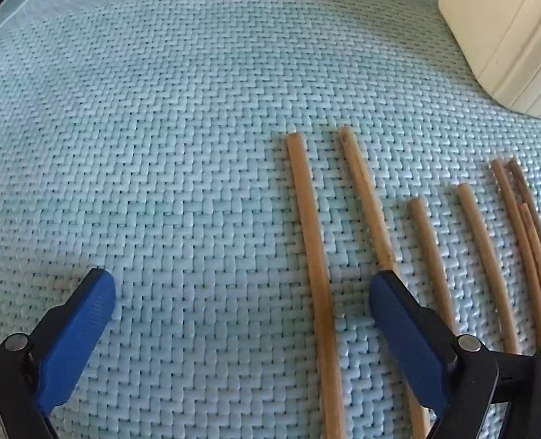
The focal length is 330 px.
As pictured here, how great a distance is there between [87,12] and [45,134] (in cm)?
11.3

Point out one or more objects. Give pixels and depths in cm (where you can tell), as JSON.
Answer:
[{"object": "teal woven mat", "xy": [135, 96], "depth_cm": 14.6}, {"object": "cream ribbed utensil holder", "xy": [525, 6]}]

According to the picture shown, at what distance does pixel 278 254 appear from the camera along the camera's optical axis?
4.82 inches

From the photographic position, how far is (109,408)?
0.095 meters

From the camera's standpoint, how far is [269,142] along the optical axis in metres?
0.140

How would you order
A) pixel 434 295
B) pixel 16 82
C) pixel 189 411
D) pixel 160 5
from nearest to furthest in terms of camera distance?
pixel 189 411
pixel 434 295
pixel 16 82
pixel 160 5

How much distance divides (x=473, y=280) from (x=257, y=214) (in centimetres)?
9.8

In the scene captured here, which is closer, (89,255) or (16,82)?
(89,255)

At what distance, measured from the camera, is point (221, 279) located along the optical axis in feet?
0.384

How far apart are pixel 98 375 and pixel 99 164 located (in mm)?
90

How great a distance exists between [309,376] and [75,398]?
0.086 metres

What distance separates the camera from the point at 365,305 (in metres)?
0.117

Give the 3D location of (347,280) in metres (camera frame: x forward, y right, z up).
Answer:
(0.120, 0.029, -0.023)

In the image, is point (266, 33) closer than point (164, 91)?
No

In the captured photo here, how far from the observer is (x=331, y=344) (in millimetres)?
110

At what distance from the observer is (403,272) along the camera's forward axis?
12.2cm

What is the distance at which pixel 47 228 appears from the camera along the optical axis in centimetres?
11.7

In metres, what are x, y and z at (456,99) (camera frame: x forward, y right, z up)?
(0.163, 0.112, 0.067)
